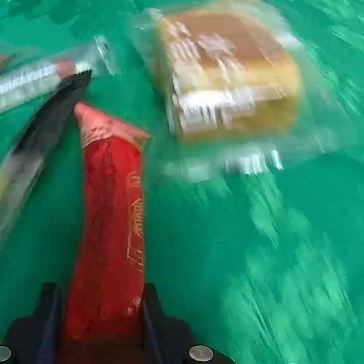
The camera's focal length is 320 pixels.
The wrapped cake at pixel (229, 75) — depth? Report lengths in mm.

Its depth is about 141 millimetres.

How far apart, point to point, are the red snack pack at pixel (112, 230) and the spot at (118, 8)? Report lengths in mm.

Around 221 millimetres, point to point.

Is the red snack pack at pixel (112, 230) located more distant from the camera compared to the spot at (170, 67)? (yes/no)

No

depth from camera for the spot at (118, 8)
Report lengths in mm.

Somewhere near 248 millimetres.

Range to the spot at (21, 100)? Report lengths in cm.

17.9 centimetres.

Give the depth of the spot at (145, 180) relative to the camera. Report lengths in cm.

Roughly 16.5 centimetres.

